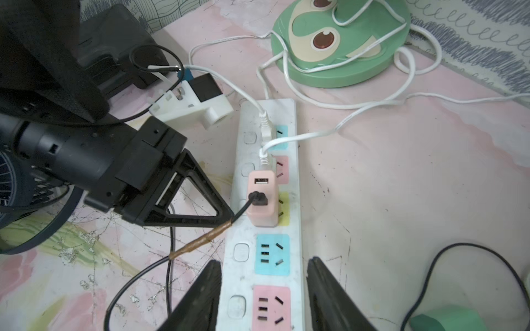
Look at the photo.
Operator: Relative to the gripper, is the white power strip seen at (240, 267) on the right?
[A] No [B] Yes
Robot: [A]
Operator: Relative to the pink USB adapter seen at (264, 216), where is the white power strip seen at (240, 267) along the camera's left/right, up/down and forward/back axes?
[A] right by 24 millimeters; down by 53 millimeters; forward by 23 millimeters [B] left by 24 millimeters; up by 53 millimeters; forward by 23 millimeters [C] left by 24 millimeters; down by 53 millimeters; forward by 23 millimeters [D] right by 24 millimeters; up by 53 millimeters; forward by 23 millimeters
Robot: [C]
